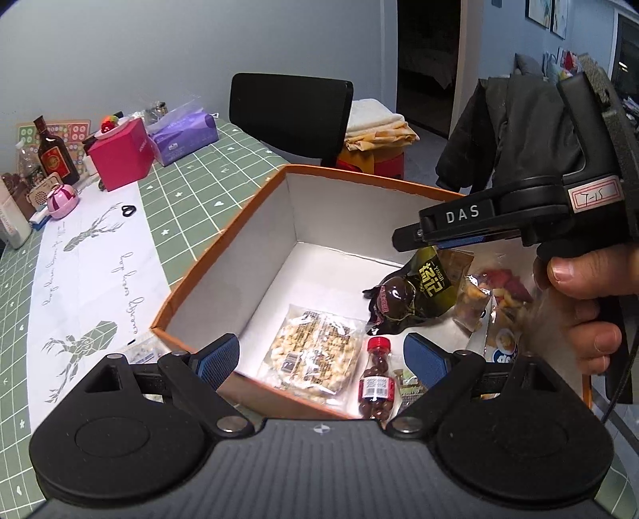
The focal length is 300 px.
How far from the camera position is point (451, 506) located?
3.6cm

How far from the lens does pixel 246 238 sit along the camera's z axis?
0.27 metres

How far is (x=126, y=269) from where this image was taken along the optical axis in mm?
375

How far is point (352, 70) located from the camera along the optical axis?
40.75 inches

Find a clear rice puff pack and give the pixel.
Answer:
[314,351]

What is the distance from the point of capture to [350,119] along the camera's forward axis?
2.884 feet

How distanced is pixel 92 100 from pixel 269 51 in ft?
1.96

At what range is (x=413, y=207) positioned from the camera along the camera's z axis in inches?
10.85

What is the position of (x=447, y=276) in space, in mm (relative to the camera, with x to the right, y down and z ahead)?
(119, 9, 264)

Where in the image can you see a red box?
(120, 158)

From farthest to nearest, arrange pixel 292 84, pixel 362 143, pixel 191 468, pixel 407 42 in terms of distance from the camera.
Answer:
pixel 407 42
pixel 362 143
pixel 292 84
pixel 191 468

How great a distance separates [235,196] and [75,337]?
33.6 centimetres

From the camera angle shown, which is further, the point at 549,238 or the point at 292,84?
the point at 292,84

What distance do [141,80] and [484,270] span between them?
96.0cm

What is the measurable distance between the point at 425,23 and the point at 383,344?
276.0 centimetres

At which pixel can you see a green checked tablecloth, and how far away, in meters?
(192, 192), 0.493 meters

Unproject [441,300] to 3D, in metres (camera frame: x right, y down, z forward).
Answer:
(0.115, 0.032, 0.270)

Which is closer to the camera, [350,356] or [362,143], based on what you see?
[350,356]

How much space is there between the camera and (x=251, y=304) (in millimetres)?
302

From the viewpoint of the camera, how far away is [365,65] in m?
1.05
